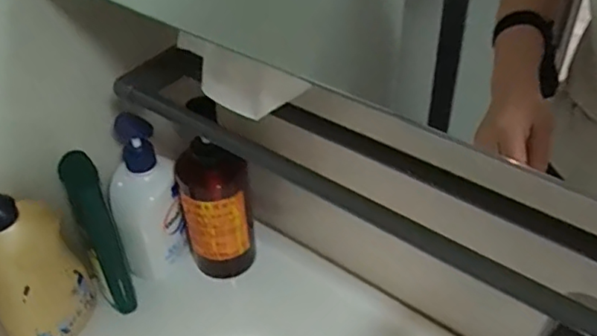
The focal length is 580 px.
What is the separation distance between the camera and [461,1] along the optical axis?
96.1cm

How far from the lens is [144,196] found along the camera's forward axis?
589 millimetres

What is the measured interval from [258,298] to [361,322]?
11.6 cm

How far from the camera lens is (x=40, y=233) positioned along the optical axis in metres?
0.515

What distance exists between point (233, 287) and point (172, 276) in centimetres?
7.0

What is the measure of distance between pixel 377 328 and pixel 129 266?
270 mm

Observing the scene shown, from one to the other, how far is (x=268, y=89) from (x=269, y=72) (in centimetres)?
1.1

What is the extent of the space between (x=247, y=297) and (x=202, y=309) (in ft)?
0.163

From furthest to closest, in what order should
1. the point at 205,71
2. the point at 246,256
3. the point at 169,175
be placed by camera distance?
the point at 246,256 > the point at 169,175 > the point at 205,71

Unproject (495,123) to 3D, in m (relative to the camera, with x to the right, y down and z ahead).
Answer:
(0.206, -0.046, 0.608)

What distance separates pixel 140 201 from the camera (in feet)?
1.933

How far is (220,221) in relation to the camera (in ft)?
1.958

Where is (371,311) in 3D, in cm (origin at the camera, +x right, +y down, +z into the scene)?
(7.7, 15.2, 61.2)

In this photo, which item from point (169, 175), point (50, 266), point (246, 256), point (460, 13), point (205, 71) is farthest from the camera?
point (460, 13)

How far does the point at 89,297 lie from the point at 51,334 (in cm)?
5.3

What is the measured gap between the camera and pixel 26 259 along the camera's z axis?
1.678ft

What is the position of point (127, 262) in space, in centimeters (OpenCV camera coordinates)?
(-18.2, 10.1, 61.8)

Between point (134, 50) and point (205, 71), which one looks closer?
point (205, 71)

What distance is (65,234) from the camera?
541mm

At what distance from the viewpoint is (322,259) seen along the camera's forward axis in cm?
67.3

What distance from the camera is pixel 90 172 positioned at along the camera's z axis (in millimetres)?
537

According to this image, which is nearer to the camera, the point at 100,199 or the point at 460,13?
the point at 100,199

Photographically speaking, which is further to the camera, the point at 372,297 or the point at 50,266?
the point at 372,297
